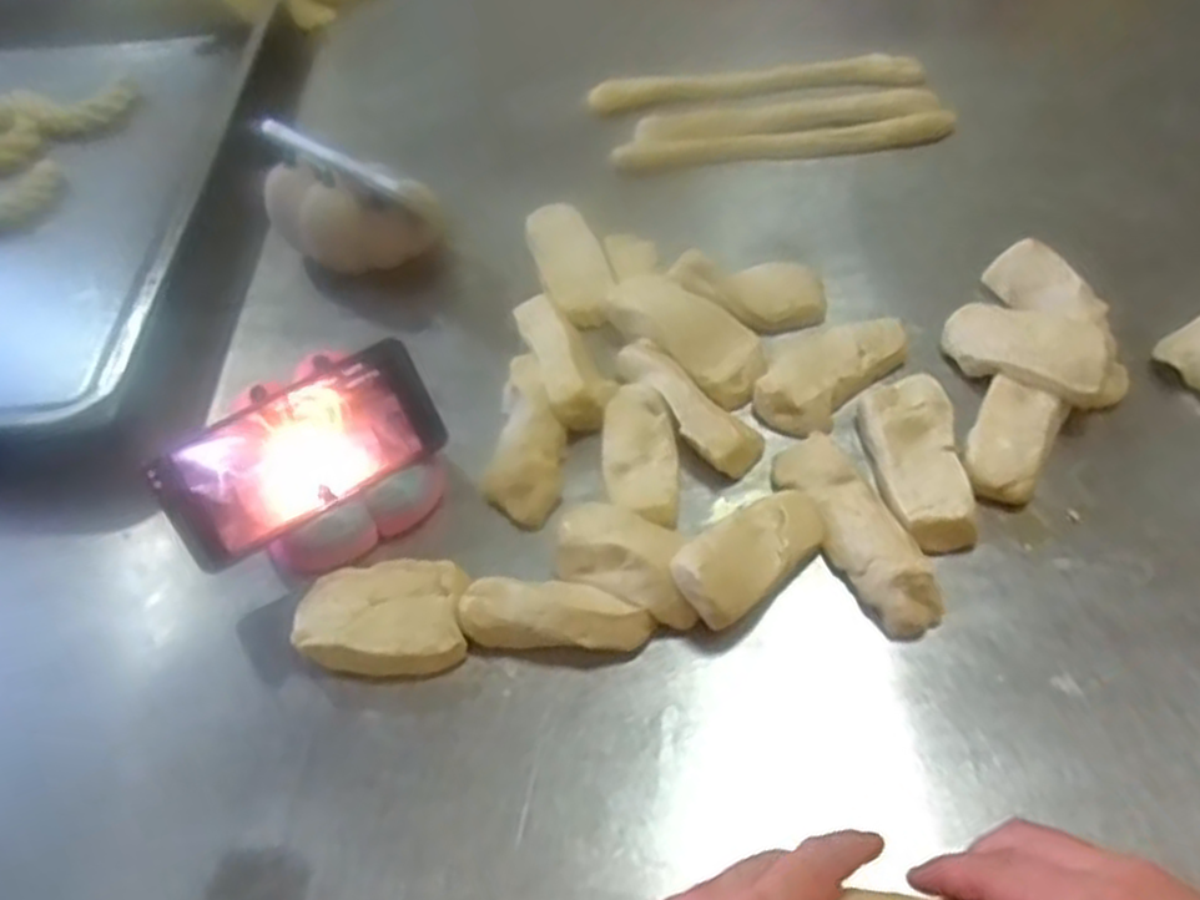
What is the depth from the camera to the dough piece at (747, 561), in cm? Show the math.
Opposite edges: (687, 602), (813, 502)
Physical span across the line of sight ~ 9.2 cm
Span in pixels = sqrt((813 - 687)**2 + (602 - 502)**2) = 161 px
Focal length ~ 990 px
Depth = focal length * physical span / span in pixels = 990 * 9.2 / 161 = 56.6 cm
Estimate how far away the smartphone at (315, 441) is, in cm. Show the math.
Opposite edges: (170, 522), (422, 383)
Physical span across the line of sight ~ 17.5 cm
Span in pixels = sqrt((422 - 170)**2 + (522 - 383)**2) = 288 px
Depth = focal length * physical span / span in pixels = 990 * 17.5 / 288 = 60.2 cm
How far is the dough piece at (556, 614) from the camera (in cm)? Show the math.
Opposite edges: (457, 614), (651, 618)
Physical span across the line of sight ~ 11.1 cm
Span in pixels = sqrt((651 - 457)**2 + (618 - 614)**2) = 194 px
Depth = focal length * physical span / span in pixels = 990 * 11.1 / 194 = 56.6 cm
